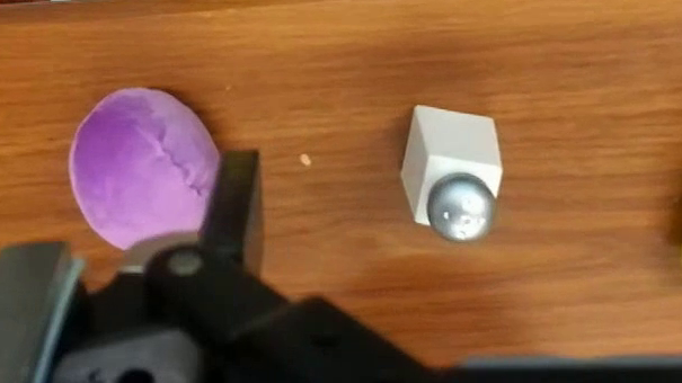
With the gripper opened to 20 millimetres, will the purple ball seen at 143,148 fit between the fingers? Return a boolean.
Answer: false
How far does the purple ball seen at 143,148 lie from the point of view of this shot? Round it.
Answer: 32 centimetres
